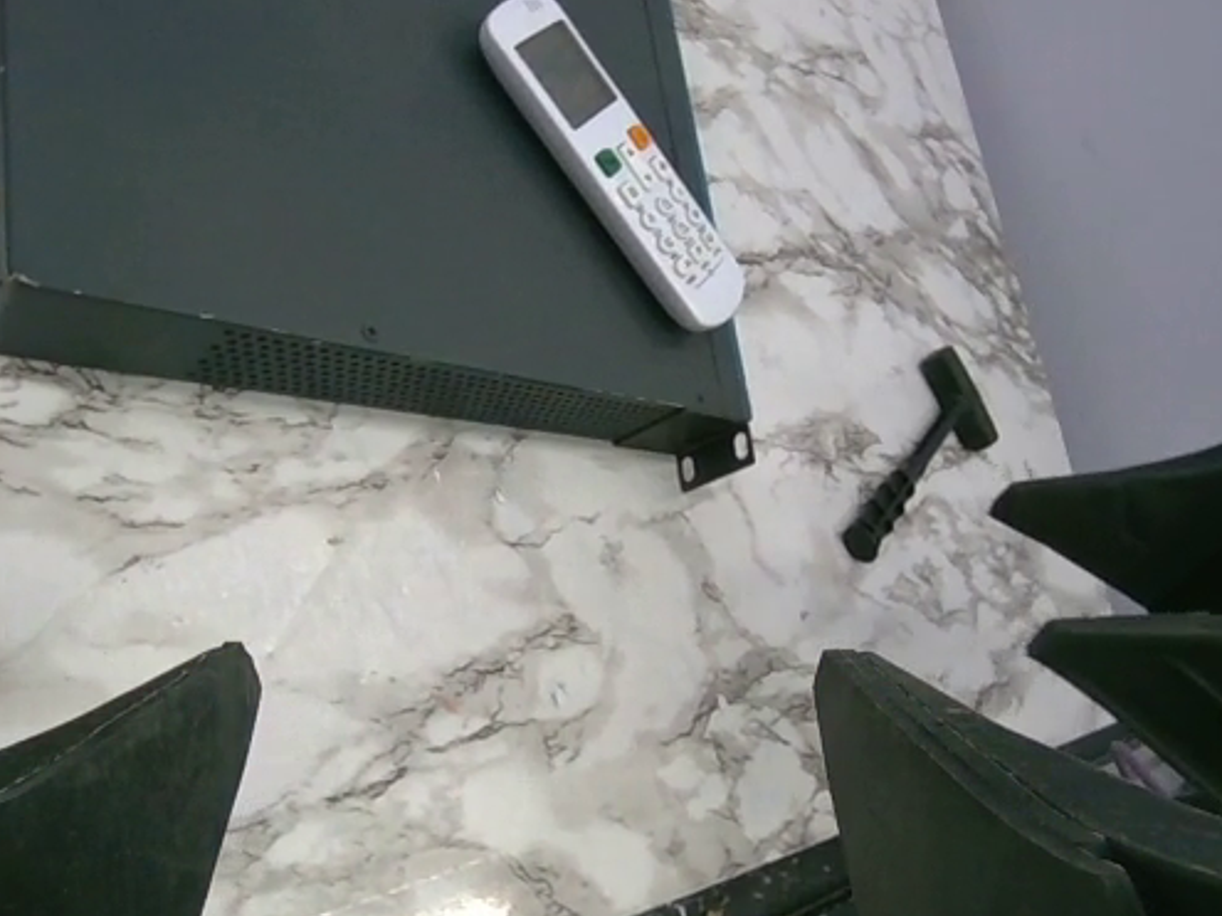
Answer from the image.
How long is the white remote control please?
About 14.6 cm.

